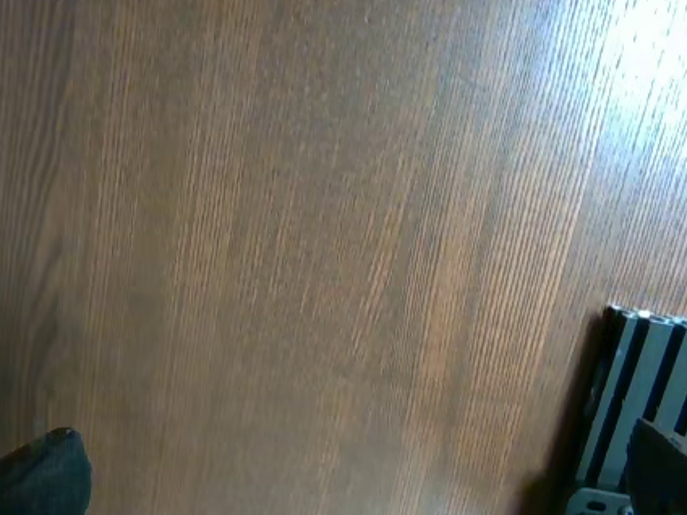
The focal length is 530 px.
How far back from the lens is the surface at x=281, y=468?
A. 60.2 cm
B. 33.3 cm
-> B. 33.3 cm
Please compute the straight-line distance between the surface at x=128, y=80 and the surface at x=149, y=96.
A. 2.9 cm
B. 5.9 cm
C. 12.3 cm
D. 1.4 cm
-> D. 1.4 cm
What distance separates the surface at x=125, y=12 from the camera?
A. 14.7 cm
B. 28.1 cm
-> B. 28.1 cm
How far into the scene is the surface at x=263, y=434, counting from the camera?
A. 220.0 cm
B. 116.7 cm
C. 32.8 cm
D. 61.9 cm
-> C. 32.8 cm
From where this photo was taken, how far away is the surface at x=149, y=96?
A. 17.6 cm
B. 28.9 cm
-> B. 28.9 cm
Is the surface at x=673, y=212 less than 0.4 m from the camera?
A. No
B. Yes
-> B. Yes
